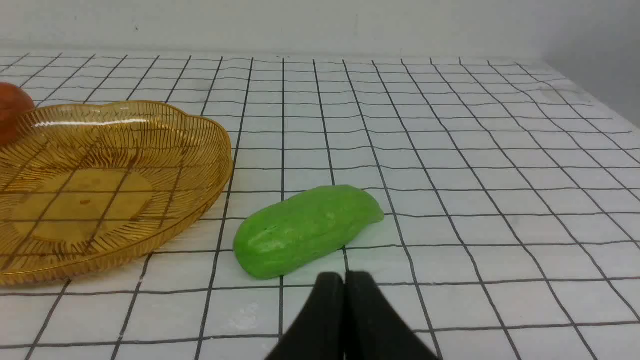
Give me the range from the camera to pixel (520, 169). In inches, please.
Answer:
17.9
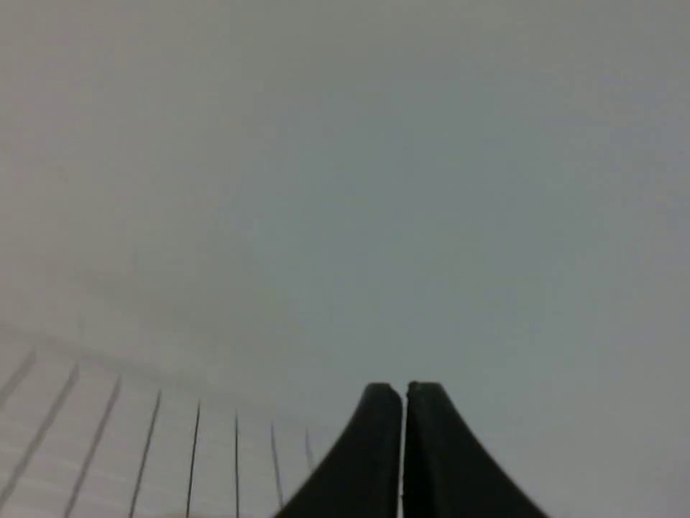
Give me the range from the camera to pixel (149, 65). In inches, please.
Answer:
21.0
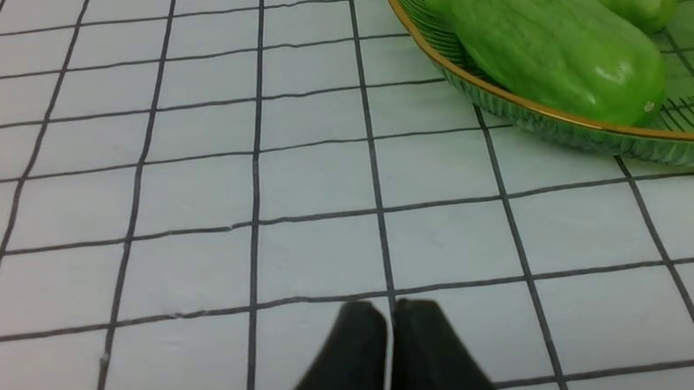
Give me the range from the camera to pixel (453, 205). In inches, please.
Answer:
12.0
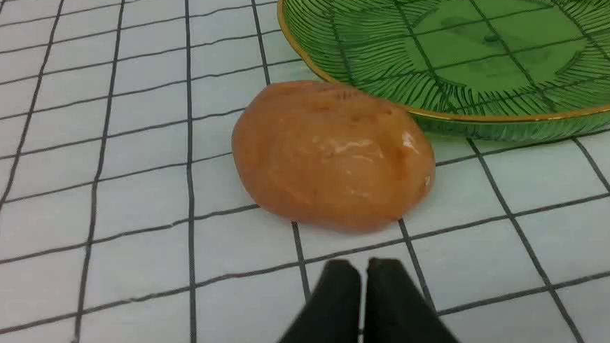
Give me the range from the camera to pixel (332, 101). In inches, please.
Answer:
10.6
